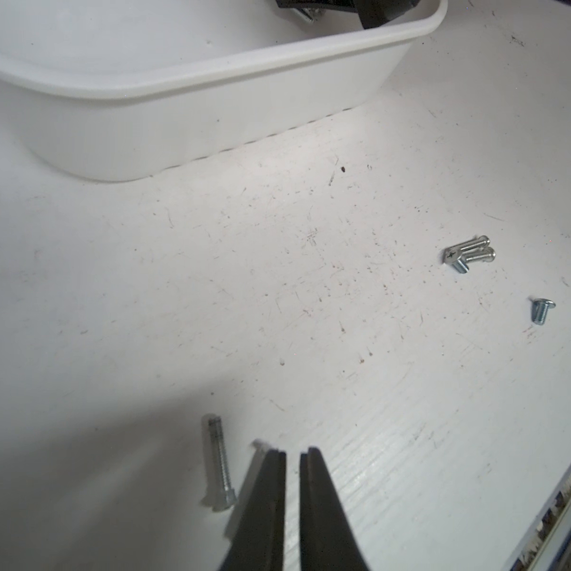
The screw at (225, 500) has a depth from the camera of 5.0 inches.
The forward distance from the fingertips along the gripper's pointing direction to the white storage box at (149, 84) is 2.0 inches.
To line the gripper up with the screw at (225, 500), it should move 1.1 inches left and 1.7 inches down.
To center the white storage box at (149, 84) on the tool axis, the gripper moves 1.8 inches left and 3.7 inches up.
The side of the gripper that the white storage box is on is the left.
